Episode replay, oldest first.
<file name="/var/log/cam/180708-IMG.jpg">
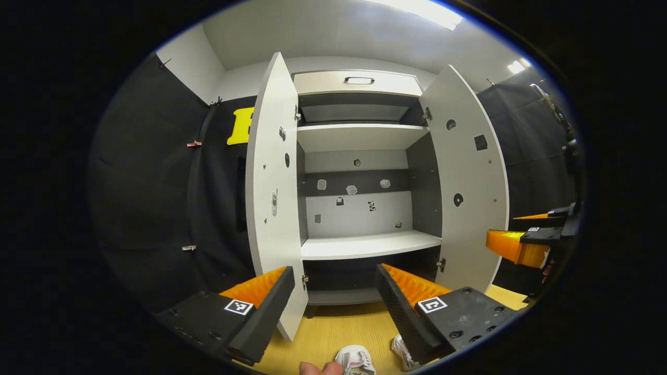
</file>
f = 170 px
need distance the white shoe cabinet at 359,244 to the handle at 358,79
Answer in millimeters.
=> 696 millimetres
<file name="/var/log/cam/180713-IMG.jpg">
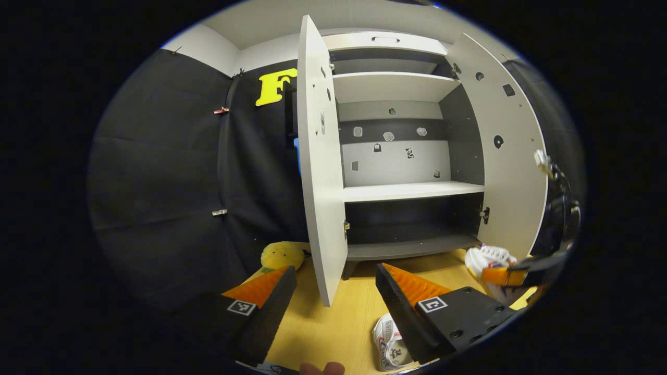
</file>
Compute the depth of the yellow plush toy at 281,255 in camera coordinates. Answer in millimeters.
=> 512 millimetres
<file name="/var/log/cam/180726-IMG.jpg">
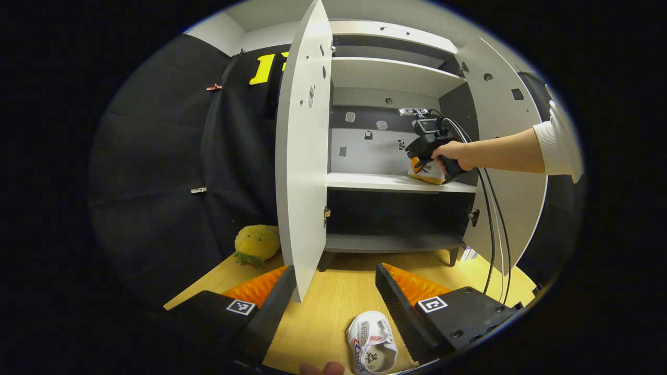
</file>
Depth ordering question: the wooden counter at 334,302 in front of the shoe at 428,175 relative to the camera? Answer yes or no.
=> yes
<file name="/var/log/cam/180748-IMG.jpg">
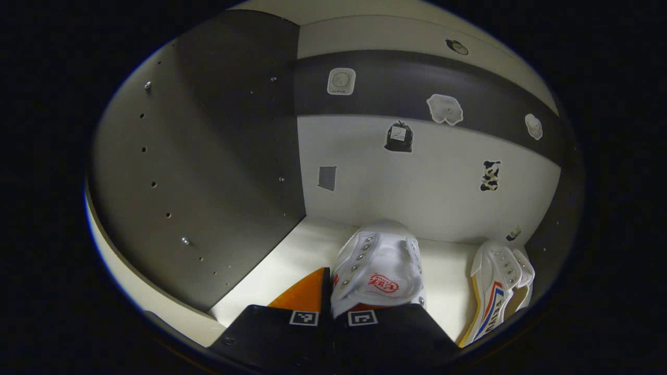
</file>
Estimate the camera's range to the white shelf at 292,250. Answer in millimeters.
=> 244 millimetres
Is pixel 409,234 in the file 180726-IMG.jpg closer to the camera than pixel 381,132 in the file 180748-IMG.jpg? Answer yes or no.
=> no
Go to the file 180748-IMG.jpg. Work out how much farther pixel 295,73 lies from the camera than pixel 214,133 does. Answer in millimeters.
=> 70 millimetres
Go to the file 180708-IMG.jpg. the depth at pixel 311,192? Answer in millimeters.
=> 752 millimetres
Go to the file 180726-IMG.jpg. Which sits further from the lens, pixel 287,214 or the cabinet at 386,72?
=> the cabinet at 386,72
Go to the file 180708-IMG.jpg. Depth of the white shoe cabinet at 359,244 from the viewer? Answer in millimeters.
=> 563 millimetres
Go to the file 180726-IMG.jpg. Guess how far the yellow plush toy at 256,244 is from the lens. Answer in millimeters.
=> 465 millimetres
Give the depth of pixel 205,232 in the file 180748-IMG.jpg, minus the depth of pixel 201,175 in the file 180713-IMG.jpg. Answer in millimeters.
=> -590 millimetres
